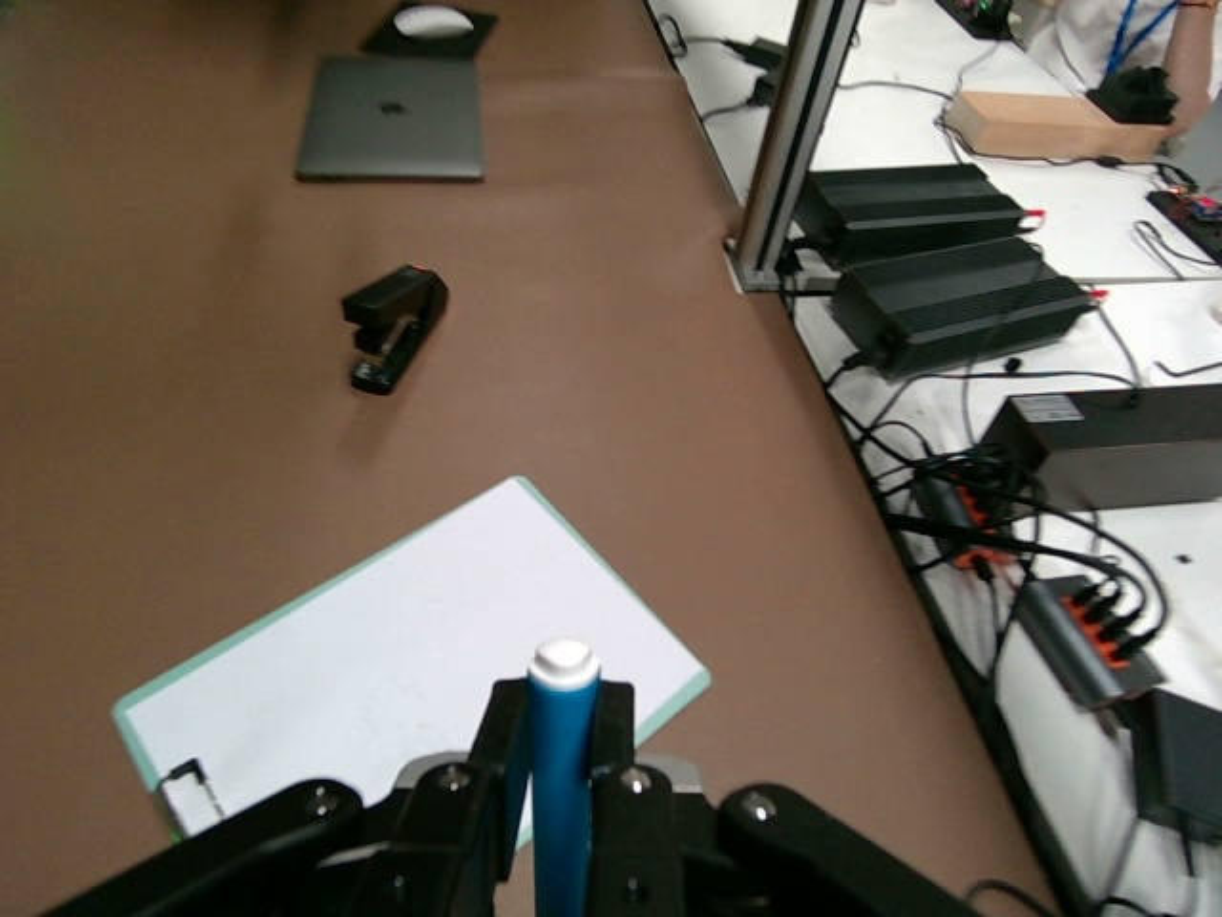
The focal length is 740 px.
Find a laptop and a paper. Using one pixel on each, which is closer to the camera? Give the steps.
Laptop: at (392, 119), depth ≈ 92.3 cm
Paper: at (363, 679), depth ≈ 47.4 cm
Depths: 47.4 < 92.3
Closer: paper
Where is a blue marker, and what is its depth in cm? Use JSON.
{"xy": [562, 677], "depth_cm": 14.4}
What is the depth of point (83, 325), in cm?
65.1
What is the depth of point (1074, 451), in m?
0.582
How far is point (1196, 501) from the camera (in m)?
0.669
